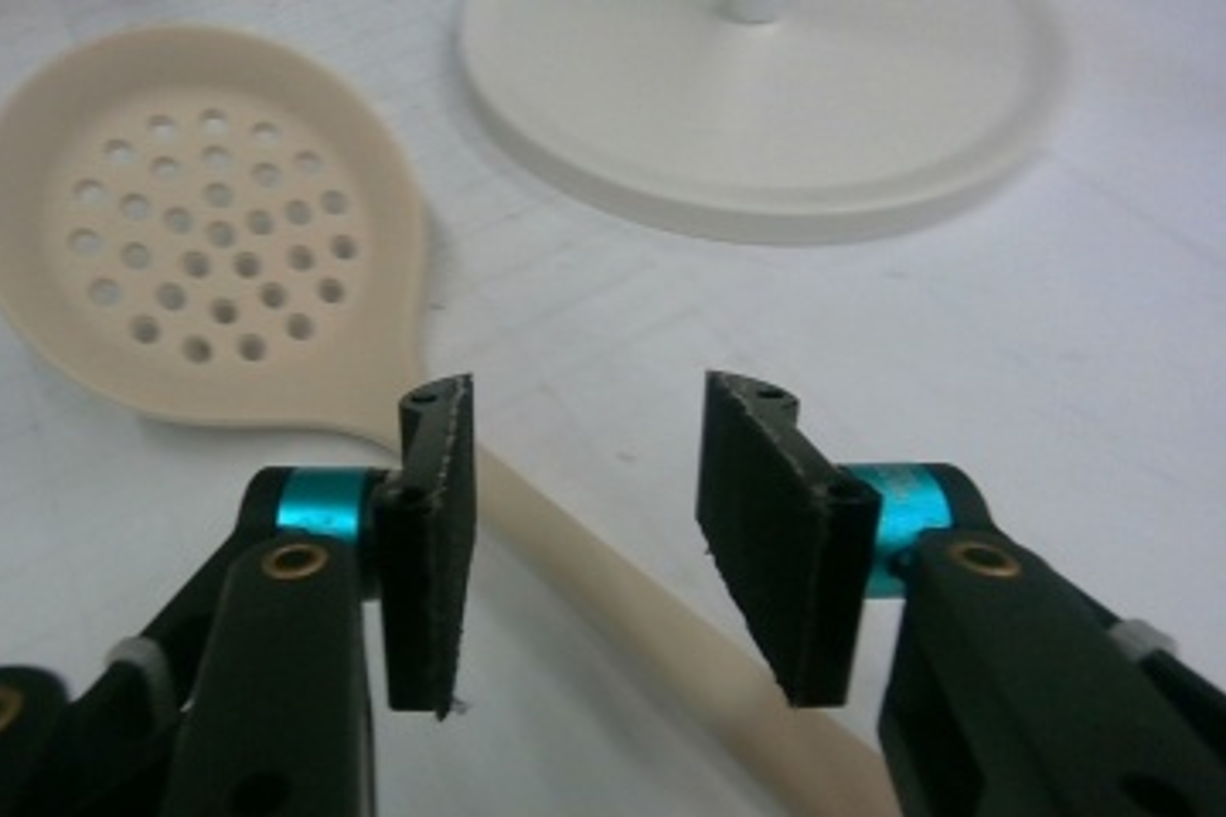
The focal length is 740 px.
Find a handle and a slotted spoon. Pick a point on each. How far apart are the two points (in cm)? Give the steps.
Handle: pixel (808, 757), depth ≈ 13.3 cm
Slotted spoon: pixel (199, 209), depth ≈ 18.2 cm
Gap across the image ≈ 17.3 cm
Depth gap = 18.2 - 13.3 = 4.9 cm
Total distance = sqrt(gap across the image^2 + depth gap^2) = sqrt(17.3^2 + 4.9^2) = 18.0 cm
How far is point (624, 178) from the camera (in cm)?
21.3
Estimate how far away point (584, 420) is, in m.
0.181
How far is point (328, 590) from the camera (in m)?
0.066
